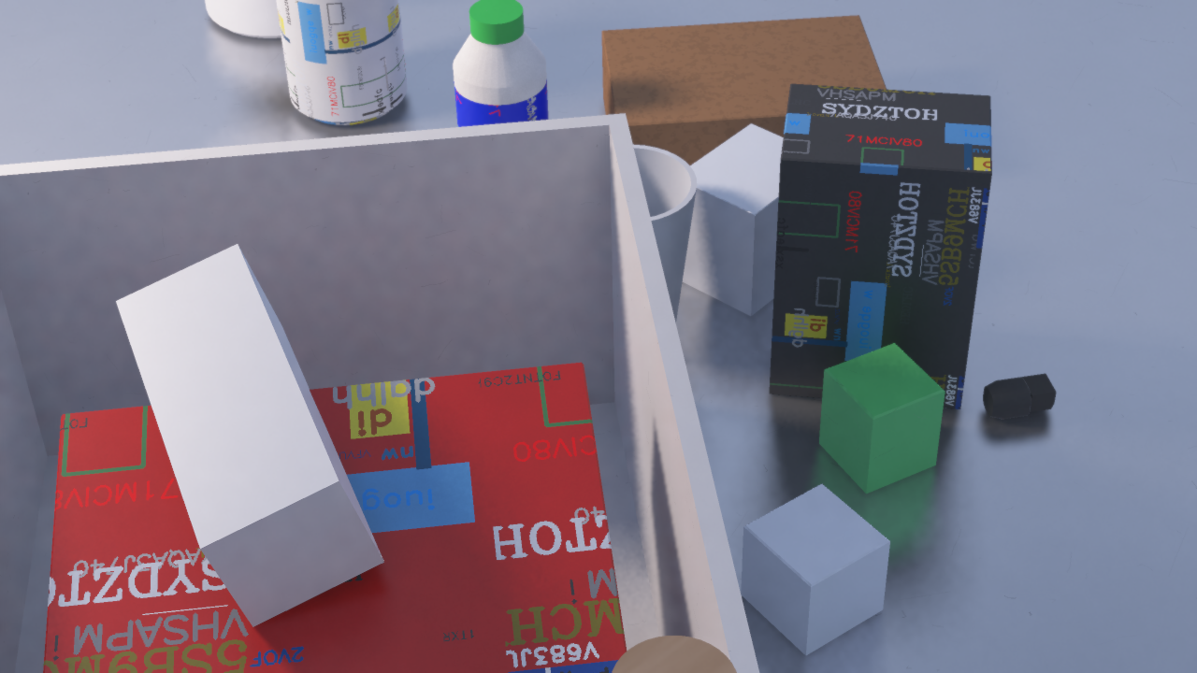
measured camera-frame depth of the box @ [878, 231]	35.5 inches.
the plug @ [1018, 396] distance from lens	37.3 inches.
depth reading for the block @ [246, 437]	27.7 inches.
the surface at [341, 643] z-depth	27.7 inches.
